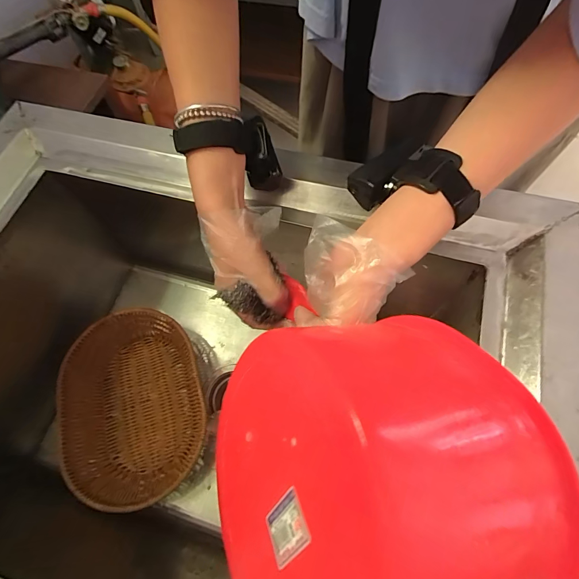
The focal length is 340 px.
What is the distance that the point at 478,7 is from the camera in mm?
297

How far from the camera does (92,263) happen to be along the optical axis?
571mm

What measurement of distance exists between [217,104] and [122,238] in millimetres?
392

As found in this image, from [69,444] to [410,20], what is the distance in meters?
0.650

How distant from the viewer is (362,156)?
50.0 cm

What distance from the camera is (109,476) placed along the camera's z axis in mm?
495

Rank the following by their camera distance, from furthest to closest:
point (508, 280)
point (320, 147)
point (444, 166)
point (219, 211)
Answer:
point (320, 147)
point (508, 280)
point (219, 211)
point (444, 166)

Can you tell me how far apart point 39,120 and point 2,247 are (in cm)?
17.8

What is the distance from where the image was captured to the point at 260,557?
156 millimetres

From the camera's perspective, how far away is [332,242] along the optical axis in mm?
254

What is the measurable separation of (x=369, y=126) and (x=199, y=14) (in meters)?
0.253

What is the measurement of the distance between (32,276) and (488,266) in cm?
57.1

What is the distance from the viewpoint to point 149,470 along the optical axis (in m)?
0.513

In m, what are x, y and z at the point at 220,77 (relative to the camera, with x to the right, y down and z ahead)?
(-0.059, -0.179, 0.291)

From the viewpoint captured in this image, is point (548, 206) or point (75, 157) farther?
point (75, 157)

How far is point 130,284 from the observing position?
2.097ft

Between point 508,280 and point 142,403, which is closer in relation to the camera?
point 508,280

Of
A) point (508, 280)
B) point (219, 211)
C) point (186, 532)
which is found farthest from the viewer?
point (186, 532)

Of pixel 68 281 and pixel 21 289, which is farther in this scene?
pixel 68 281

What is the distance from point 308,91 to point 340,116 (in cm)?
6.3

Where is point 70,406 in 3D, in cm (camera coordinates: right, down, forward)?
(-32.0, 17.1, 50.2)

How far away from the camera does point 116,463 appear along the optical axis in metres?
0.515

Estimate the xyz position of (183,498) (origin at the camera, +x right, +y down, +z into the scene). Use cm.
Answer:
(-15.9, 31.4, 51.7)
